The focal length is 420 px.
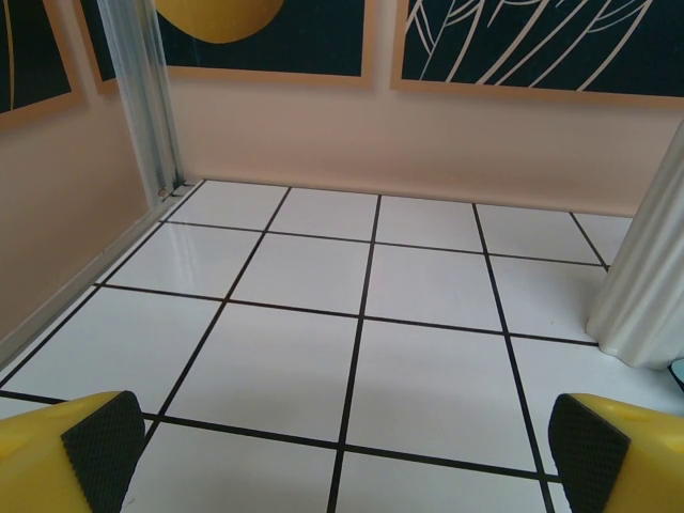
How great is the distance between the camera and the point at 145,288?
31.8 centimetres

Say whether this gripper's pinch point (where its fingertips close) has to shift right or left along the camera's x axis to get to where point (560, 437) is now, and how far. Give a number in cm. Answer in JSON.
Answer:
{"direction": "right", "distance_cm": 4.6}

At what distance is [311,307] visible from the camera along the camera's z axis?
1.003 ft

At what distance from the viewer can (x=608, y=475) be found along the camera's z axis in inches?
2.94

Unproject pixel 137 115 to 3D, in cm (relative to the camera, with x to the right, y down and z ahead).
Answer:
(-21.7, -15.3, 45.0)

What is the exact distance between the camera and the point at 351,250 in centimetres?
36.8

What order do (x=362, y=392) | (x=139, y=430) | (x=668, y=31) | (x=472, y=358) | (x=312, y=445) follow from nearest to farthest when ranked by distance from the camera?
1. (x=139, y=430)
2. (x=312, y=445)
3. (x=362, y=392)
4. (x=472, y=358)
5. (x=668, y=31)

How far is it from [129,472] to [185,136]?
47.3cm

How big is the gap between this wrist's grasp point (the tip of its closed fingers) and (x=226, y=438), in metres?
0.150

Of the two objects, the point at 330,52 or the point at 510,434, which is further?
the point at 330,52

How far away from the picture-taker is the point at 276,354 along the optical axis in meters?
0.267

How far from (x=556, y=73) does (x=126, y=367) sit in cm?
44.9

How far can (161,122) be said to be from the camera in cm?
47.3

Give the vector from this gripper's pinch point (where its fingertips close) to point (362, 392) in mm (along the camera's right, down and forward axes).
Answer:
(12, 43, 150)

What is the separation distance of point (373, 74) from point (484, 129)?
0.433ft

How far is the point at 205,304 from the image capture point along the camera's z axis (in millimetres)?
305

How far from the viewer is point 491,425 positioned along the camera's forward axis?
0.748 ft

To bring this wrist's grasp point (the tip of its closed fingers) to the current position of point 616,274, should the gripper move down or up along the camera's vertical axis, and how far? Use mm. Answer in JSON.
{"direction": "up", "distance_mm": 25}

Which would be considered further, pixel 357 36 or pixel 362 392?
pixel 357 36

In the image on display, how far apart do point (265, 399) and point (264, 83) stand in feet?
1.142

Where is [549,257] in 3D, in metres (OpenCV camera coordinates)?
(0.184, -0.002, 0.368)

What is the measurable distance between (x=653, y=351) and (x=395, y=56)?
0.338m

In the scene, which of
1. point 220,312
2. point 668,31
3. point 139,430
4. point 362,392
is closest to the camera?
point 139,430

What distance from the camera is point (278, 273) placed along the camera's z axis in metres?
0.338

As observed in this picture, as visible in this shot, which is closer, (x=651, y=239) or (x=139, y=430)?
(x=139, y=430)

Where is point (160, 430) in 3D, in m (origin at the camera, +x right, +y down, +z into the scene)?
(-0.094, 0.090, 0.220)
